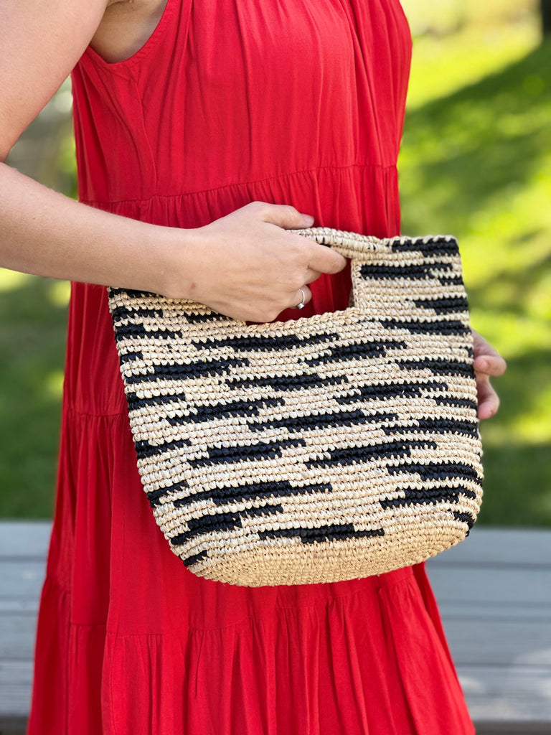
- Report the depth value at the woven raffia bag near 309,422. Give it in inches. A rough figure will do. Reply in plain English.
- From the lens, the woven raffia bag near 309,422 is about 45 in away.
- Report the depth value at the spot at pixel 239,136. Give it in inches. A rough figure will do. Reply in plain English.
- From the lens, the spot at pixel 239,136 is about 45 in away.
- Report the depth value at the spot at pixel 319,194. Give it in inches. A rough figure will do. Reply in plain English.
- From the lens, the spot at pixel 319,194 is about 47 in away.
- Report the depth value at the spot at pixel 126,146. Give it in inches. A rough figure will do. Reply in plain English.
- From the lens, the spot at pixel 126,146 is about 46 in away.
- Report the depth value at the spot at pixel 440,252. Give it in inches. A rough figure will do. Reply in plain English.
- From the lens, the spot at pixel 440,252 is about 47 in away.
